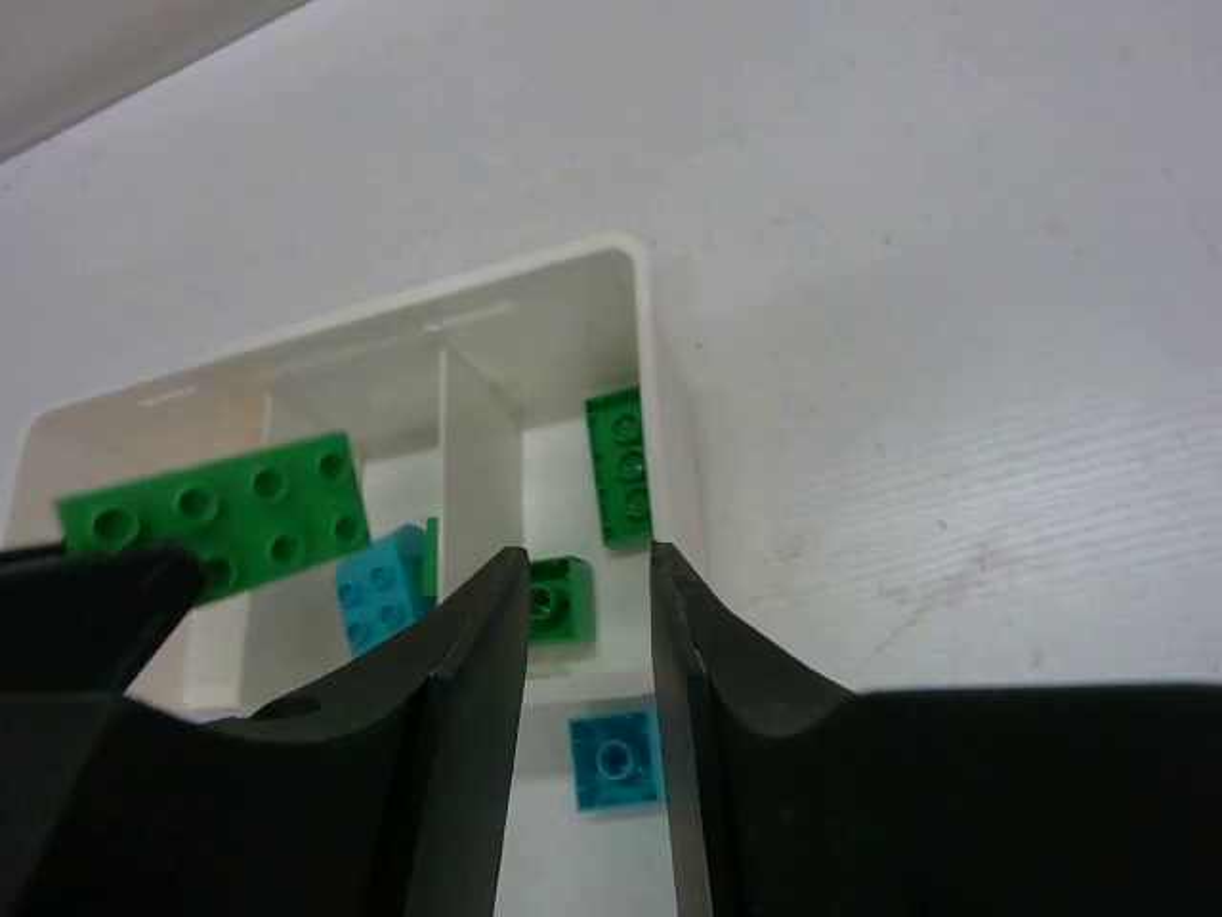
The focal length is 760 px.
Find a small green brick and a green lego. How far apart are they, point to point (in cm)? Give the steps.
Small green brick: at (562, 581), depth ~ 29.1 cm
Green lego: at (264, 514), depth ~ 16.5 cm
Gap in the image plane ~ 6.6 cm
Depth gap = 29.1 - 16.5 = 12.6 cm
Straight-line distance = sqrt(gap in the image plane**2 + depth gap**2) = sqrt(6.6**2 + 12.6**2) = 14.2 cm
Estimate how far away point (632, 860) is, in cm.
27.1
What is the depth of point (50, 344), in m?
0.504
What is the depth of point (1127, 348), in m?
0.262
